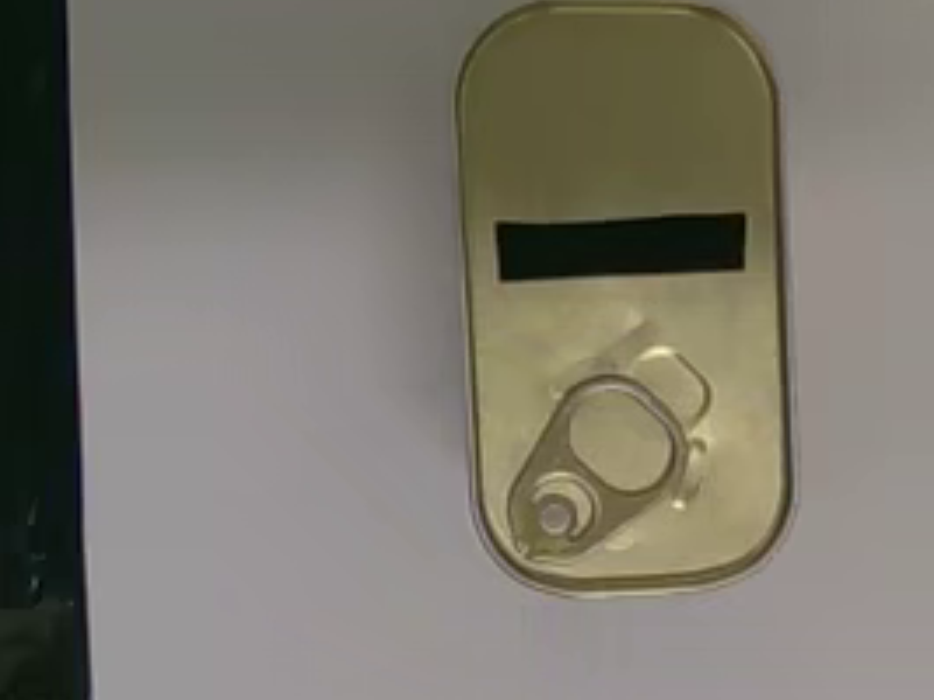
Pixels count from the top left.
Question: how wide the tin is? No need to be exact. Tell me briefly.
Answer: Just about 55 mm.

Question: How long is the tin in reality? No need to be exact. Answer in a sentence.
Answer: I'd put the tin at 100 mm.

